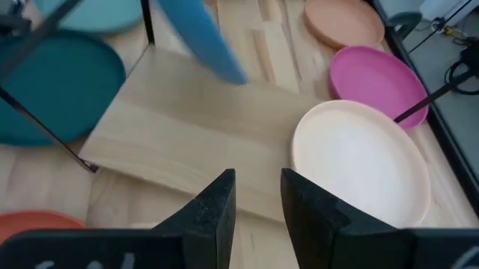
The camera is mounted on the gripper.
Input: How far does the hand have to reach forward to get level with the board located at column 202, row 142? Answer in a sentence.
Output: Along the tool axis, the board located at column 202, row 142 sits beyond the tool tip by 190mm.
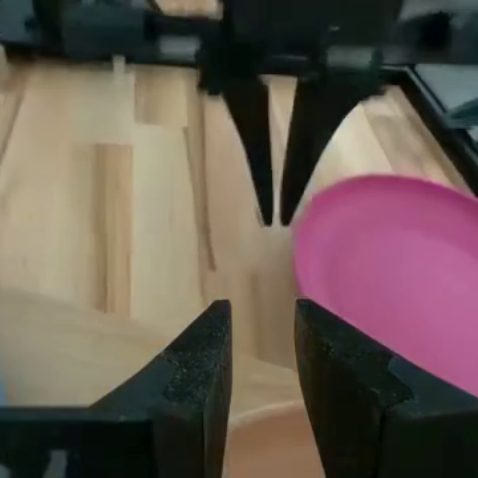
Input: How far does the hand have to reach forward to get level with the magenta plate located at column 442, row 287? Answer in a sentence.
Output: Along the tool axis, the magenta plate located at column 442, row 287 sits beyond the tool tip by 173mm.
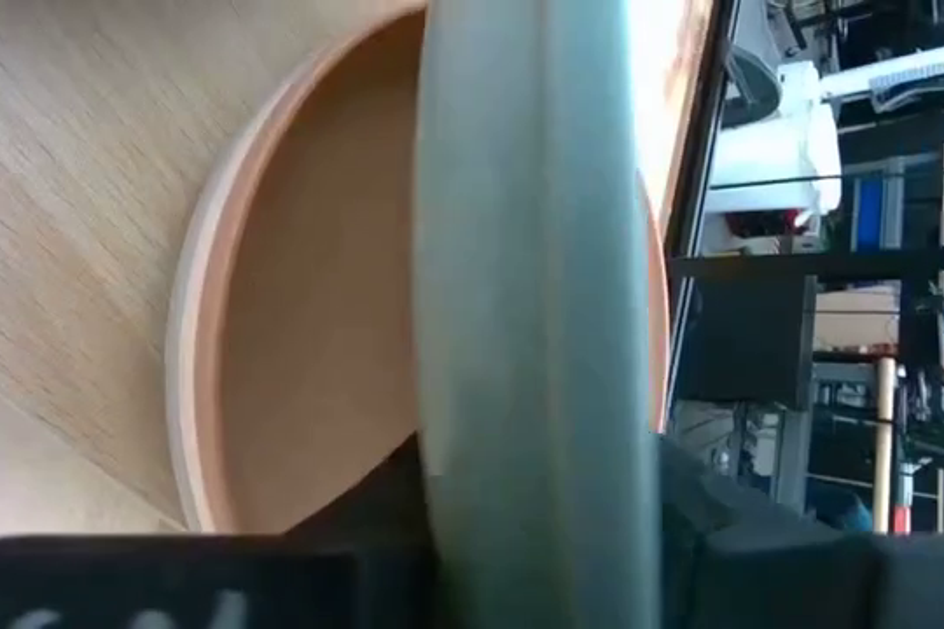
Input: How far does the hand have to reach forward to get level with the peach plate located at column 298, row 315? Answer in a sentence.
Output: Along the tool axis, the peach plate located at column 298, row 315 sits beyond the tool tip by 37mm.
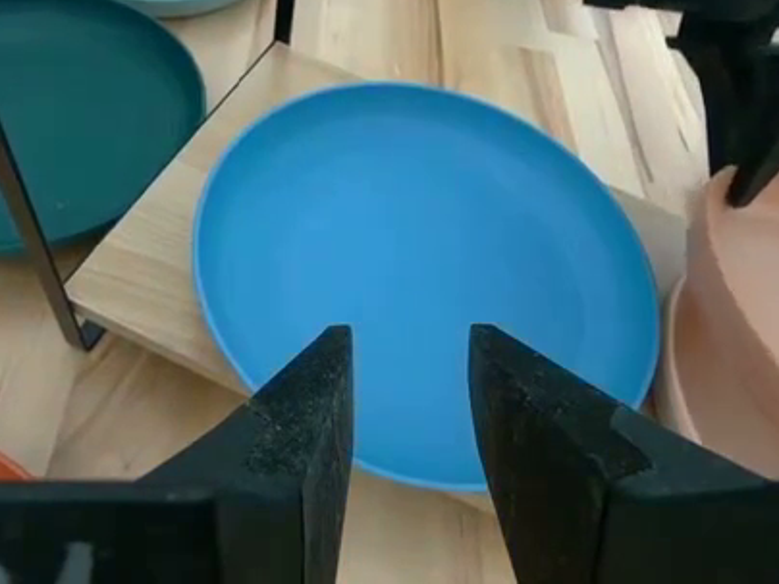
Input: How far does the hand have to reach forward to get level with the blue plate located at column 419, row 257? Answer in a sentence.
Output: Along the tool axis, the blue plate located at column 419, row 257 sits beyond the tool tip by 170mm.
